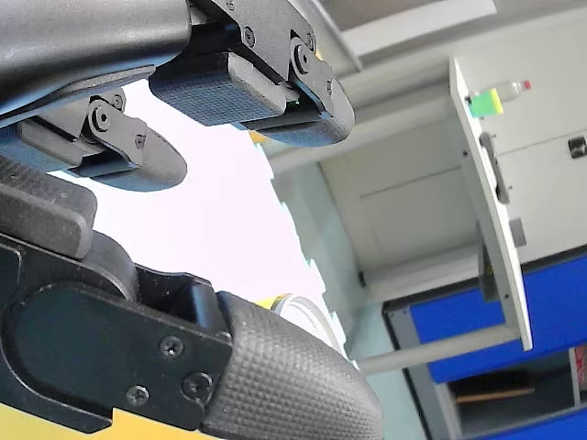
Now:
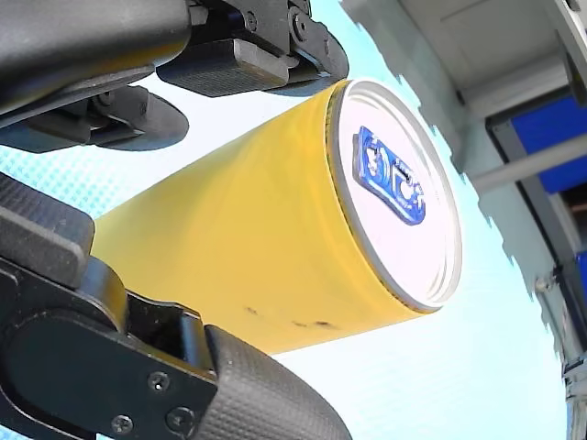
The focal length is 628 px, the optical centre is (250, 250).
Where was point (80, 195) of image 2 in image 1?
hidden
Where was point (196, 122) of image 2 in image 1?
hidden
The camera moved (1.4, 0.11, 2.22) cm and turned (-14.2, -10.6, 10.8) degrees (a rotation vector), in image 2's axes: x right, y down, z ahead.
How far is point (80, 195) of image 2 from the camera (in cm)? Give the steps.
Same point in image 1: hidden, so can't triangulate
Depth by eye ≈ 20.0 cm
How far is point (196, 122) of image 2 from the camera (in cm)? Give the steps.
Same point in image 1: hidden, so can't triangulate
Depth by eye ≈ 25.3 cm
